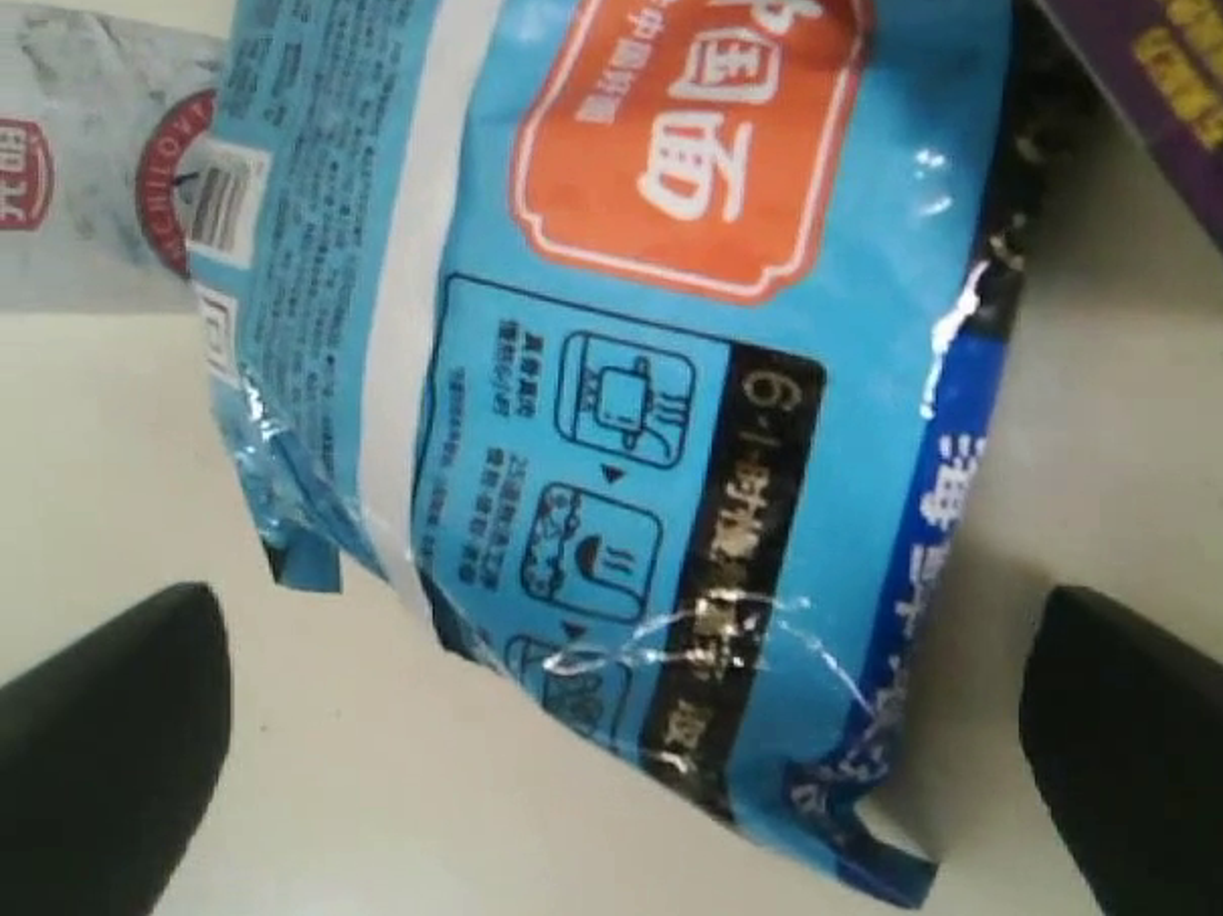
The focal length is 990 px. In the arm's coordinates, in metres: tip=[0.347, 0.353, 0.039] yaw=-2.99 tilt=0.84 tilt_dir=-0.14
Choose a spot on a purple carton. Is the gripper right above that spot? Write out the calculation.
Purple carton: pixel (1183, 27)
Where the gripper would land: (669, 642)
Gap right in the image ≈ 0.050 m
Gap up in the image ≈ 0.067 m
Image right, in the arm's axes = (cos(yaw), sin(yaw)) = (cos(-2.99), sin(-2.99)) = (-0.989, -0.151)
Image up, in the arm's axes = (-sin(yaw), cos(yaw)) = (0.151, -0.989)
Move = gap right × image right + gap up × image up = 0.050 × (-0.989, -0.151) + 0.067 × (0.151, -0.989) = (-0.039, -0.074) m
Target = tip + move = (0.347, 0.353) + (-0.039, -0.074) = (0.308, 0.279) m
Distance to move = √((-0.039)² + (-0.074)²) = 0.084 m
Lined up (within 0.02 m)? 0.084 ≥ 0.02, so no
